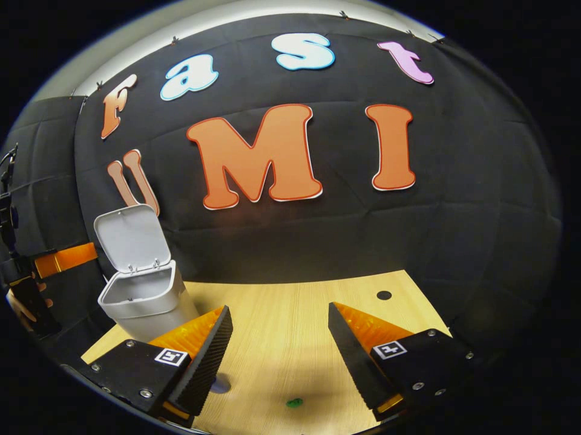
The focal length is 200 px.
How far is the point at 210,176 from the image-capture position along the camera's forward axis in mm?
472

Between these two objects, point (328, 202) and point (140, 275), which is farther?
point (328, 202)

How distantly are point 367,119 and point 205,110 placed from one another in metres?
0.441

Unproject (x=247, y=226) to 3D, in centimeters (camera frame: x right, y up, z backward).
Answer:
(-12.2, -2.8, -53.7)

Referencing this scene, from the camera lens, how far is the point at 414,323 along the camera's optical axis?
14.40 inches

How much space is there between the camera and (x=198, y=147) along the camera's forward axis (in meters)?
0.444

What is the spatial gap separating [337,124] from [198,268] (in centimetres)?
67.1

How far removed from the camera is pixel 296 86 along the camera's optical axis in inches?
16.28

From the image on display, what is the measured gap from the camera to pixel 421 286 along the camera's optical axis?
0.644 metres

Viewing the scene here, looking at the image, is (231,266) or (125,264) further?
(231,266)

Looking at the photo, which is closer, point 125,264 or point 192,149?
point 125,264

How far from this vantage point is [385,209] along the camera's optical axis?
0.532m

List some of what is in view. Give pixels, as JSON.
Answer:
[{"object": "bin", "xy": [146, 298]}]

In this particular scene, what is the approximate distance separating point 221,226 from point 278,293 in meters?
0.303

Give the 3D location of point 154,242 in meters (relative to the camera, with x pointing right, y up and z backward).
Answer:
(-0.306, -0.063, -0.360)

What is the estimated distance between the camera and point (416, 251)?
587 mm

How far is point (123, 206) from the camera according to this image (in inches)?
19.47

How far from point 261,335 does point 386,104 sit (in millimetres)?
802
